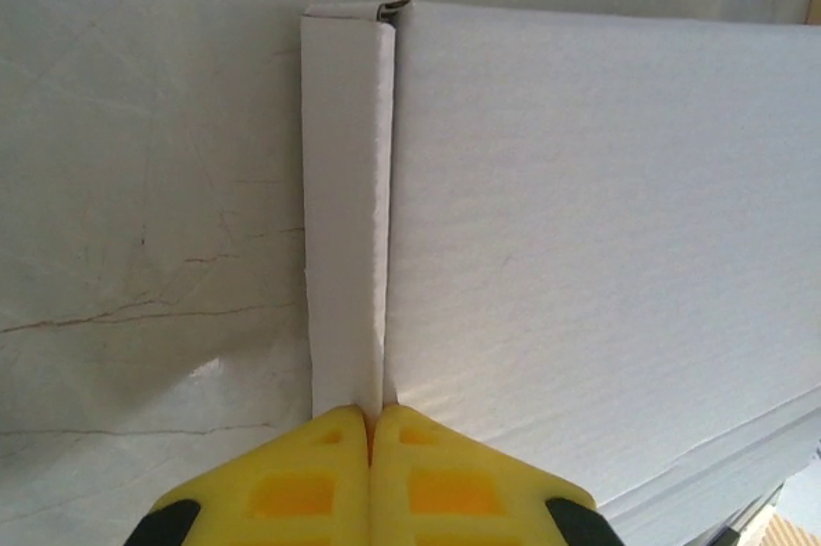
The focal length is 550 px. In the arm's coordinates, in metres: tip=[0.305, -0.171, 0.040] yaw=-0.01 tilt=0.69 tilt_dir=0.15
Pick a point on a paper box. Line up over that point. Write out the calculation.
Paper box: pixel (563, 206)
Going straight down, the gripper lands at: (302, 384)
Error right in the image ≈ 0.040 m
Error up in the image ≈ 0.034 m
Image right, in the arm's axes = (cos(yaw), sin(yaw)) = (cos(-0.01), sin(-0.01)) = (1.000, -0.010)
Image up, in the arm's axes = (-sin(yaw), cos(yaw)) = (0.010, 1.000)
Move = error right × image right + error up × image up = 0.040 × (1.000, -0.010) + 0.034 × (0.010, 1.000) = (0.040, 0.034) m
New position = tip + move = (0.305, -0.171) + (0.040, 0.034) = (0.345, -0.137) m
Length of the move = √(0.040² + 0.034²) = 0.052 m
Already lined up (within 0.02 m)? 0.052 ≥ 0.02, so no
